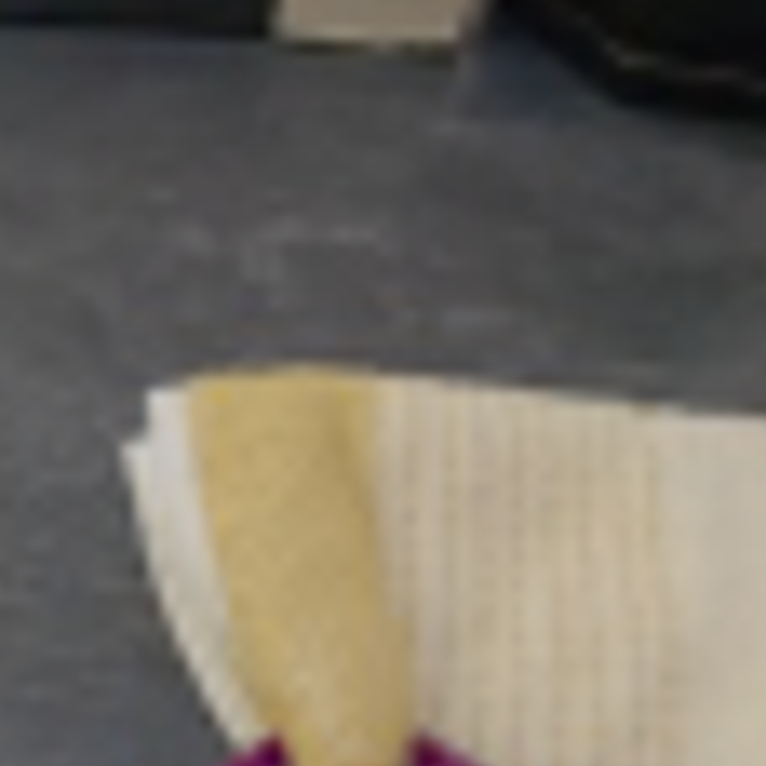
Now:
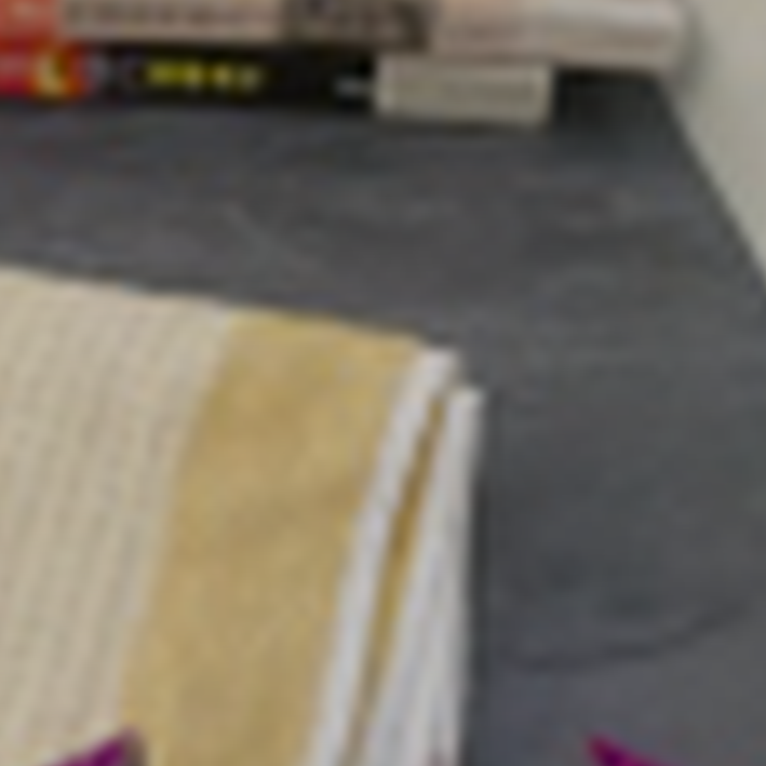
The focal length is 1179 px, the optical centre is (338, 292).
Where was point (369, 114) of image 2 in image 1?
out of view
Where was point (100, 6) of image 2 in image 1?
out of view
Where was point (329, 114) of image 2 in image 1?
out of view
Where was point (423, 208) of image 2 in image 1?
out of view
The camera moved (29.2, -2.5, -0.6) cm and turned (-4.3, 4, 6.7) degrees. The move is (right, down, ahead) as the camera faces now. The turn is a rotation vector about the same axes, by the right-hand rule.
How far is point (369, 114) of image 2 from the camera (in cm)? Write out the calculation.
Match in image 1: out of view, so can't triangulate
Depth by eye ≈ 40.7 cm
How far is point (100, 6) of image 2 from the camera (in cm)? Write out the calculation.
Match in image 1: out of view, so can't triangulate
Depth by eye ≈ 36.6 cm
